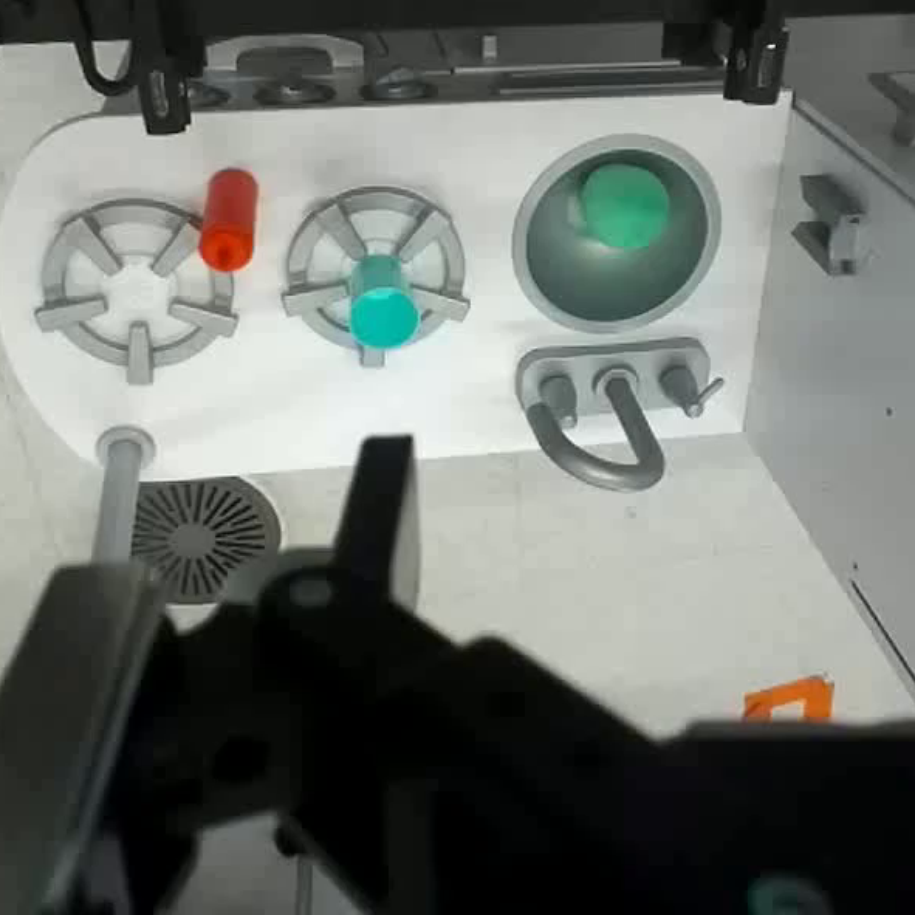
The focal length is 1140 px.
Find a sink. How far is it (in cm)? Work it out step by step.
Location: (609, 284)
Opposite edges: (513, 234), (720, 234)
Apparent span = 720 − 513 = 207 px
Physical span ≈ 16.8 cm
Depth = focal length × physical span / apparent span = 1140 × 16.8 / 207 = 92.5 cm
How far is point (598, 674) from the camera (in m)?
1.936
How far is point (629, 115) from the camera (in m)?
0.843
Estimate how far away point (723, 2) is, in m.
0.540
